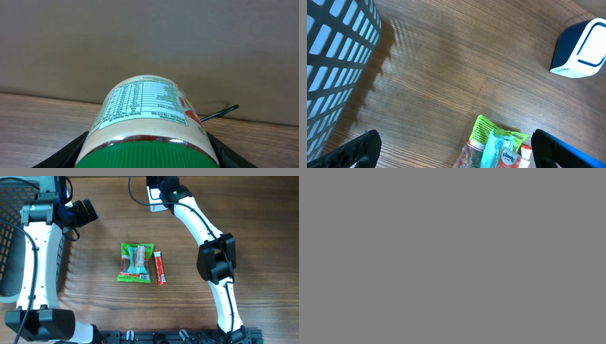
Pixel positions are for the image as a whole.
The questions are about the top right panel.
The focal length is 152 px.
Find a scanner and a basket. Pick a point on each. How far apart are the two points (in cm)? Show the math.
Scanner: pixel (581, 46), depth ≈ 32.0 cm
Basket: pixel (335, 55), depth ≈ 17.3 cm
Difference across the image ≈ 40.8 cm
Depth difference = 32.0 − 17.3 = 14.7 cm
Distance = √(difference across the image² + depth difference²) = √(40.8² + 14.7²) = 43.4 cm
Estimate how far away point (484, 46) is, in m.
0.355
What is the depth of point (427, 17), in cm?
32.8
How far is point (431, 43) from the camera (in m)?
0.332
